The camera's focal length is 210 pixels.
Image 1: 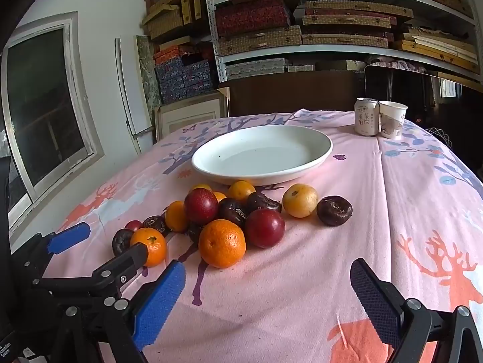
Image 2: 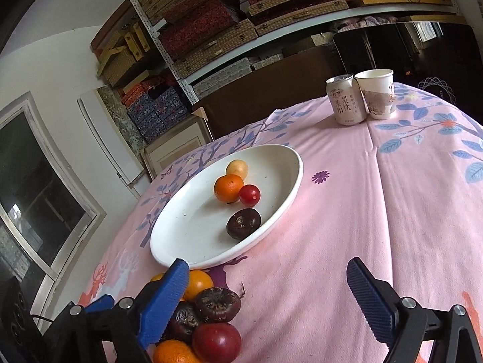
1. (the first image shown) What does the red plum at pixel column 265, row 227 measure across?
0.040 m
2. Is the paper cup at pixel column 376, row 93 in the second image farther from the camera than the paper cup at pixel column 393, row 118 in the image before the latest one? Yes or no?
no
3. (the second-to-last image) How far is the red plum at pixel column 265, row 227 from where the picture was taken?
0.196 m
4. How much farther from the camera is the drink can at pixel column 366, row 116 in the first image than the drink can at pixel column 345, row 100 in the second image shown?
0.104 m
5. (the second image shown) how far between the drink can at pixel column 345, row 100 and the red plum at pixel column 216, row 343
0.384 m
